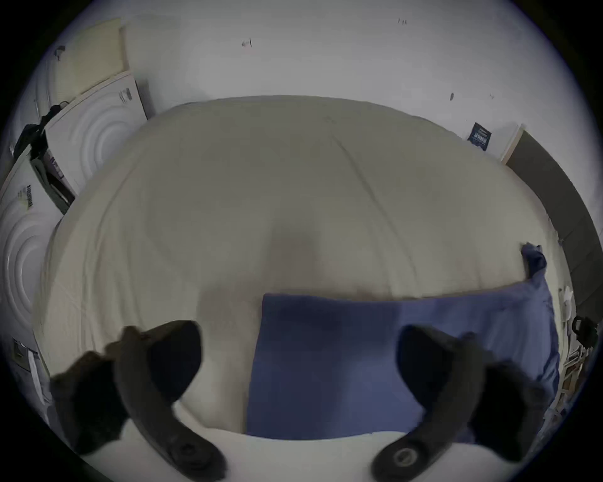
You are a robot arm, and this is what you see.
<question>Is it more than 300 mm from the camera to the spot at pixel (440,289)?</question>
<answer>No.</answer>
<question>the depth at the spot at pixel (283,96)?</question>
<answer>Roughly 563 mm.</answer>
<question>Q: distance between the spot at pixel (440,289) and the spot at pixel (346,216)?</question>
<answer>Roughly 127 mm.</answer>
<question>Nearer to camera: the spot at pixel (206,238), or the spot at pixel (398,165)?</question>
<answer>The spot at pixel (206,238).</answer>
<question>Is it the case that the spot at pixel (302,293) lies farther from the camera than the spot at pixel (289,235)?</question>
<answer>No.</answer>
